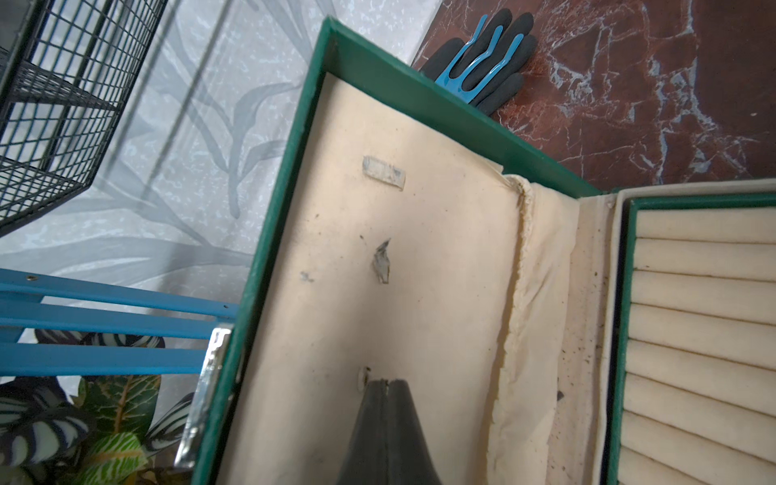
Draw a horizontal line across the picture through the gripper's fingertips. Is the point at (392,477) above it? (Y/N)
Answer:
N
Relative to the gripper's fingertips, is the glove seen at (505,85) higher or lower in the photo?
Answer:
Higher
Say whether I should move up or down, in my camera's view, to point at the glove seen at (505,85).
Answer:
Up
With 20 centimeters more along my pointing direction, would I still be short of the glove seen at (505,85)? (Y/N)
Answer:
Y
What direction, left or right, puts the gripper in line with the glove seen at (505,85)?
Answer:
Right
